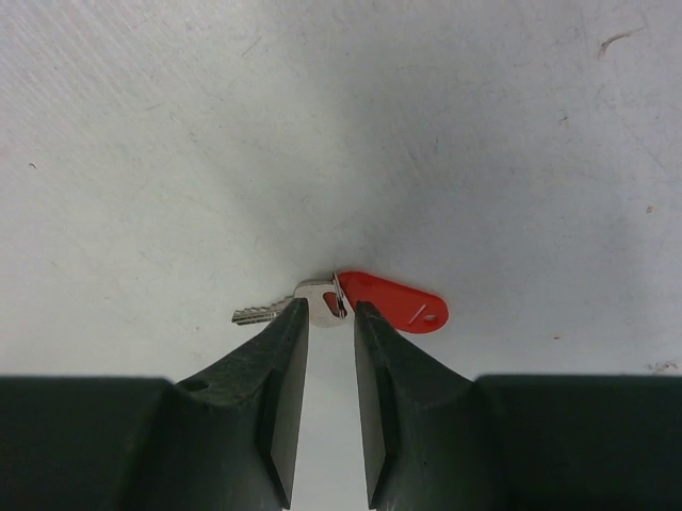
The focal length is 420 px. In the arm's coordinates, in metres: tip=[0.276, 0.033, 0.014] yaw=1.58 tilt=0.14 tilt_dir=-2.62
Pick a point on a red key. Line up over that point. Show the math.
Red key: pixel (412, 311)
Where the gripper would land: (332, 289)
Gap right in the image ≈ 0.030 m
Gap up in the image ≈ -0.009 m
Image right, in the arm's axes = (cos(yaw), sin(yaw)) = (cos(1.58), sin(1.58)) = (-0.009, 1.000)
Image up, in the arm's axes = (-sin(yaw), cos(yaw)) = (-1.000, -0.009)
Move = gap right · image right + gap up · image up = 0.030 · (-0.009, 1.000) + (-0.009) · (-1.000, -0.009) = (0.009, 0.030) m
New position = tip + move = (0.276, 0.033) + (0.009, 0.030) = (0.285, 0.063) m
Distance to move = √(0.009² + 0.030²) = 0.031 m
Lined up already (within 0.02 m)? 0.031 ≥ 0.02, so no
